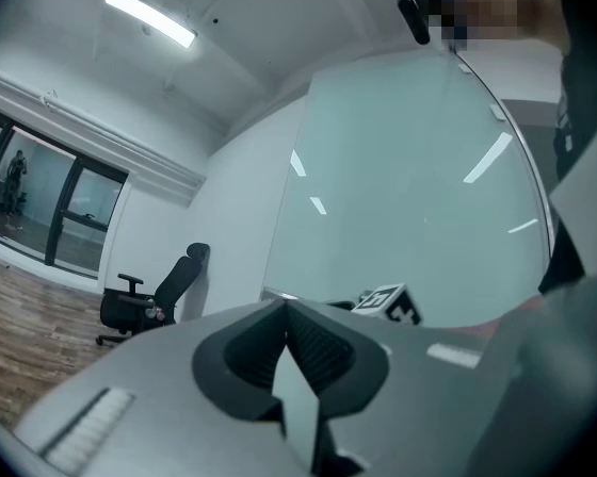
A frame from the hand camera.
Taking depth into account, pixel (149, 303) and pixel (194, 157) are 6.4 ft apart.
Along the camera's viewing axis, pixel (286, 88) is 4.5 ft out.
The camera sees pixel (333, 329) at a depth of 0.2 ft.
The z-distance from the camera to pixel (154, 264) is 5.5 ft.
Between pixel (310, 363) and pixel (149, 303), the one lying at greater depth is pixel (149, 303).
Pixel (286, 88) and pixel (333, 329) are 7.1 ft apart.
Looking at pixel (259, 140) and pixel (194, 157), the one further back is pixel (194, 157).
